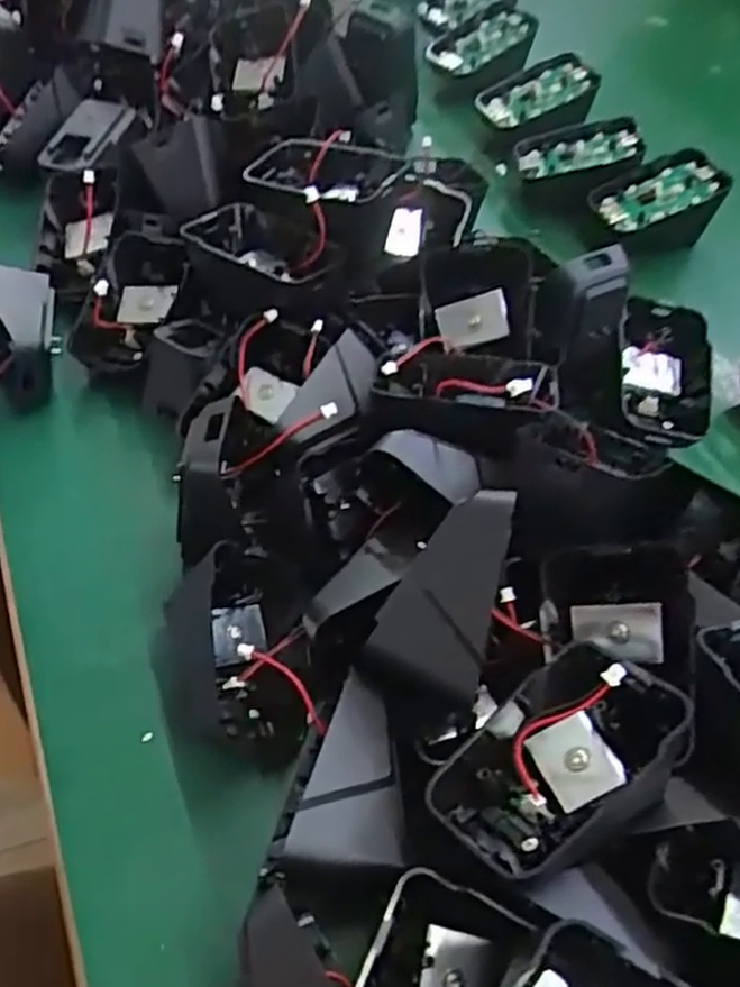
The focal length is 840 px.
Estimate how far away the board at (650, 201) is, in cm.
47.9
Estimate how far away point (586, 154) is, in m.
0.496
